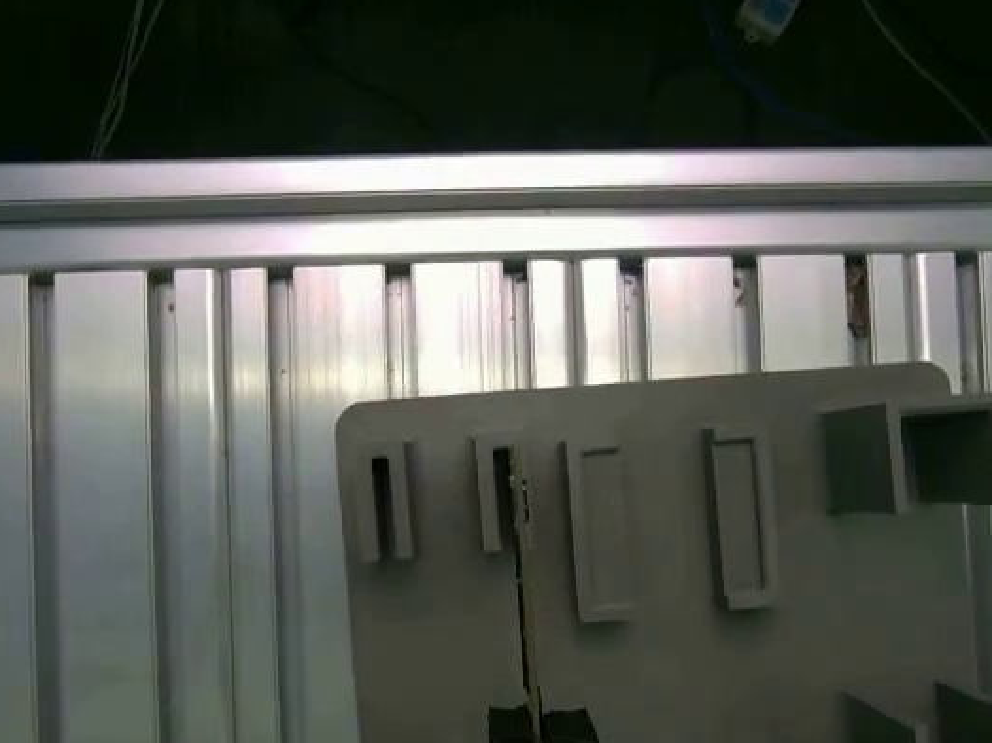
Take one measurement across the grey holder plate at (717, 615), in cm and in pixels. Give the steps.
Real size ≈ 20.5 cm
Edges: (353, 643), (971, 599)
Size in pixels = √((971 − 353)² + (643 − 599)²) = 620 px
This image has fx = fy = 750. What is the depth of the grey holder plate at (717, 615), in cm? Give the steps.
Depth = focal length × real size ÷ size in pixels = 750 × 20.5 ÷ 620 = 24.8 cm
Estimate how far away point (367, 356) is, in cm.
25.1
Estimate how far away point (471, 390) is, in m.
0.25
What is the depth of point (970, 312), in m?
0.26
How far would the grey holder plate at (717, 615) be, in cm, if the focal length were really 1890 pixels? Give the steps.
Depth = focal length × real size ÷ size in pixels = 1890 × 20.5 ÷ 620 = 62.5 cm
